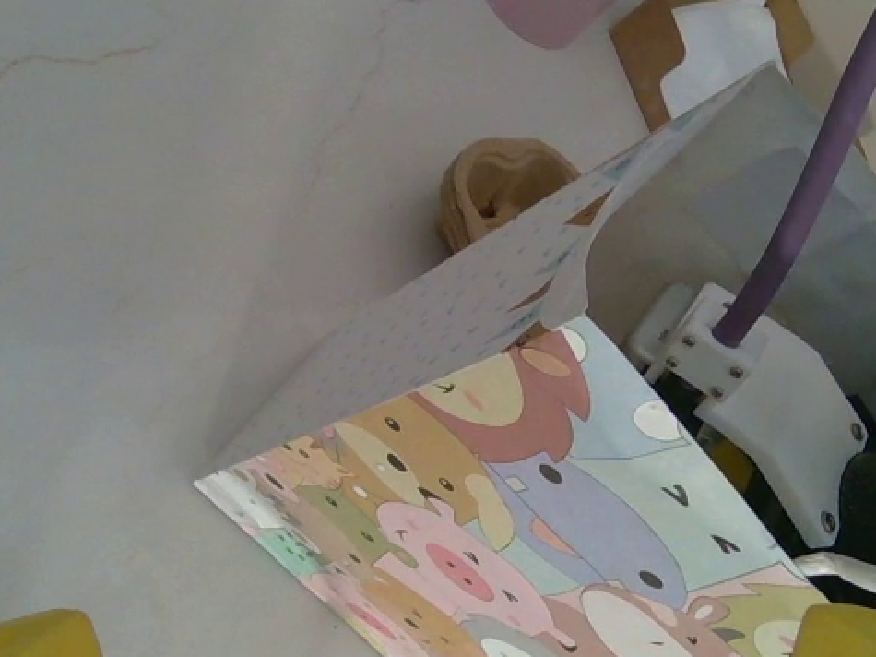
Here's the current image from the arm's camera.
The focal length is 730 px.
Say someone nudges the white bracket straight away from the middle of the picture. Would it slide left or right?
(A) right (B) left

A

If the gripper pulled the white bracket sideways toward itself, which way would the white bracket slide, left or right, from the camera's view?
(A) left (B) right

A

